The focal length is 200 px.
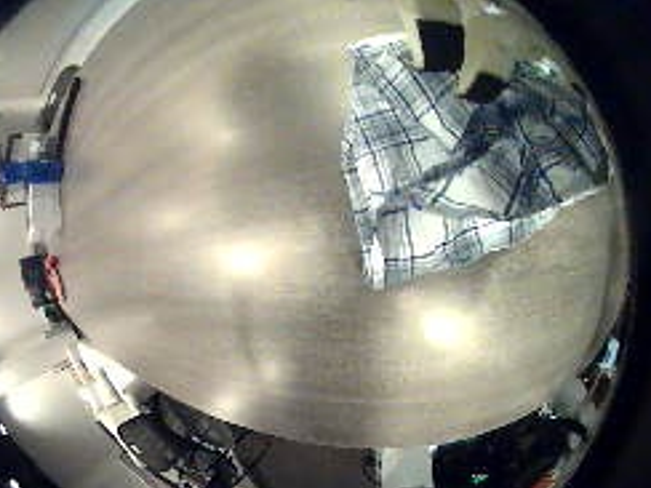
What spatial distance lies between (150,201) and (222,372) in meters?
0.253

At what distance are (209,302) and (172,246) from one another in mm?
86

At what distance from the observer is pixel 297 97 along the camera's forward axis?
0.530 ft

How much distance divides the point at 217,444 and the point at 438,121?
60.88 inches

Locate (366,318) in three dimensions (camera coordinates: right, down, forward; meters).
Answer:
(0.039, 0.066, 0.175)

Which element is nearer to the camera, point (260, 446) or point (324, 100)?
point (324, 100)

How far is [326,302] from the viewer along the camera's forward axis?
0.178m

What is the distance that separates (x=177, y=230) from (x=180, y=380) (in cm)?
25.9

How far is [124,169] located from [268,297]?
305 mm

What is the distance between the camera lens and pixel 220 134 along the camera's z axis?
0.574 ft

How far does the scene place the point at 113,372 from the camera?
759 millimetres

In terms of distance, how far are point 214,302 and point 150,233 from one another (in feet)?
0.445

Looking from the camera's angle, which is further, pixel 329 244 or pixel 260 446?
pixel 260 446

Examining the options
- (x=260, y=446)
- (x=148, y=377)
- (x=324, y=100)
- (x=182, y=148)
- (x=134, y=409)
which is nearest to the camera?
(x=324, y=100)

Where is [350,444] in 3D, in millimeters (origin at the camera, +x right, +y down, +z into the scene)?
(52, 267, 194)

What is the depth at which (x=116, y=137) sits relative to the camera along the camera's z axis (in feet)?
0.652

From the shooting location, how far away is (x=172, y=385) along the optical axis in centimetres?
23.5

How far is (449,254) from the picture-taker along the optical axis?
0.437 ft

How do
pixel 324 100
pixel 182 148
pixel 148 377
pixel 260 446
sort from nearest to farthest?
pixel 324 100, pixel 182 148, pixel 148 377, pixel 260 446

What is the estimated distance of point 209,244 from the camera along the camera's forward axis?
7.45 inches

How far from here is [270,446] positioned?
1.247 metres

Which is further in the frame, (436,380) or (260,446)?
(260,446)

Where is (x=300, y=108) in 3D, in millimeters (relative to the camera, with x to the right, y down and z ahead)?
(-17, -124, 163)
